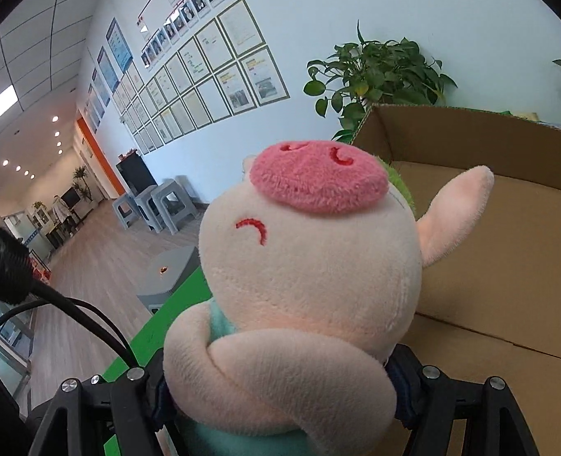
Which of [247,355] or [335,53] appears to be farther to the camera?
[335,53]

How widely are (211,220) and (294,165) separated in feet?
0.103

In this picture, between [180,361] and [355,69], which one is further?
[355,69]

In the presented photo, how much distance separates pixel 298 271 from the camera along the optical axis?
0.219ft

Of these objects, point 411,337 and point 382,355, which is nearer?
point 382,355

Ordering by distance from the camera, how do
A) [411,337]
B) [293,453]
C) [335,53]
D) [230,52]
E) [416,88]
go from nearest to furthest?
[293,453], [411,337], [416,88], [335,53], [230,52]

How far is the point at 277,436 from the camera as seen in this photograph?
0.057 m

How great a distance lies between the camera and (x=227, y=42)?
1112 mm

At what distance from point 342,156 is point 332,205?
0.064 feet

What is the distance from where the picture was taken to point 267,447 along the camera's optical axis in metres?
0.056

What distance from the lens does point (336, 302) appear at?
2.55 inches

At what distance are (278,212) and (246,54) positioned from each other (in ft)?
4.597

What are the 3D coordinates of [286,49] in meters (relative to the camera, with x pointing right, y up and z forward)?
(0.028, 0.838, 0.963)

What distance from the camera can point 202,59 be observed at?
1303mm

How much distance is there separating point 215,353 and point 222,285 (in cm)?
2.0

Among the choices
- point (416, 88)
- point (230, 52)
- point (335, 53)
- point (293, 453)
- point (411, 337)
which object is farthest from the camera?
point (230, 52)

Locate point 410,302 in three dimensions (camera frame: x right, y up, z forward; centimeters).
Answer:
(3.9, -2.2, 6.6)

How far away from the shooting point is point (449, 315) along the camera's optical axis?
16.5cm

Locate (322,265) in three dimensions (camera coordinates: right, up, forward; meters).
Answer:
(0.011, -0.010, 0.066)

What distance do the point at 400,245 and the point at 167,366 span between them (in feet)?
0.262

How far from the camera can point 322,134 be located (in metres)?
1.173

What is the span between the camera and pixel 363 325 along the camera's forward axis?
0.064 metres

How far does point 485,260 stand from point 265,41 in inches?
50.39
